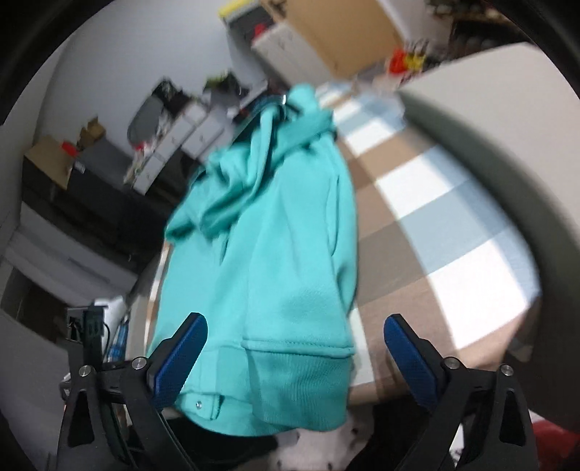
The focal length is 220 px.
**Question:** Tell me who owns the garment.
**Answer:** The photo can't tell me that.

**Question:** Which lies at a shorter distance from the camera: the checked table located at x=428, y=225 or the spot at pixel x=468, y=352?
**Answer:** spot at pixel x=468, y=352

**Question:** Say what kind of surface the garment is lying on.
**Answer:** It is lying on a surface with a brown, white and blue-grey checked pattern.

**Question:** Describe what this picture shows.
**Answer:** A turquoise garment lies spread over a checked surface in a cluttered room, with a gripper's two blue-tipped fingers in the foreground.

